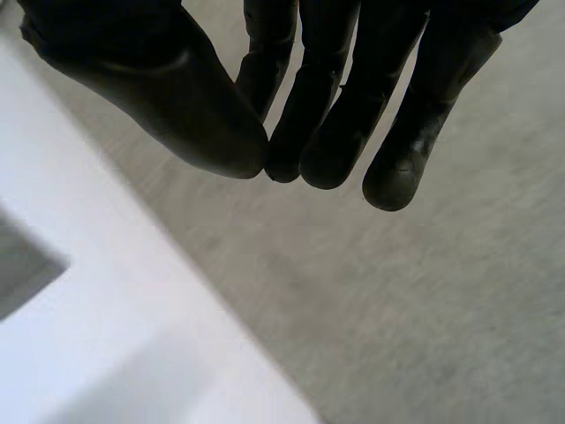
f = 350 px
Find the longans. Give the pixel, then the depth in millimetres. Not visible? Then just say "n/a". n/a
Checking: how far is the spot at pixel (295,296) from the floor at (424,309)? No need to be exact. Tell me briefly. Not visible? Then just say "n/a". The spot at pixel (295,296) and the floor at (424,309) sit about 249 mm from each other.
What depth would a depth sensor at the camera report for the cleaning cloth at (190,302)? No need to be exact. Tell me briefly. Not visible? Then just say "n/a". n/a
